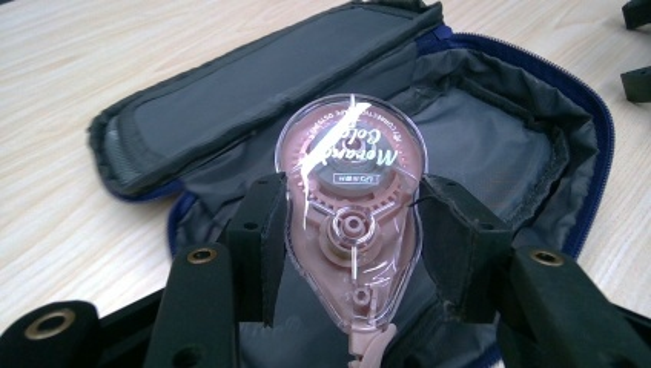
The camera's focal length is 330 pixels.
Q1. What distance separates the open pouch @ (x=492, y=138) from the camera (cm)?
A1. 19.5 cm.

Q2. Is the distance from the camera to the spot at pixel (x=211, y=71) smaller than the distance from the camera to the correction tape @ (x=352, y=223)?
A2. No.

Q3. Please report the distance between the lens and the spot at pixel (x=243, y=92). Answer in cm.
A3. 18.5 cm.

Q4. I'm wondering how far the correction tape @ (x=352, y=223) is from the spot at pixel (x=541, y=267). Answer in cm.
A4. 4.3 cm.

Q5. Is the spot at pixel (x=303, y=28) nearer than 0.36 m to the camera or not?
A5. Yes.

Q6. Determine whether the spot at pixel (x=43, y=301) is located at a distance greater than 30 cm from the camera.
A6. No.

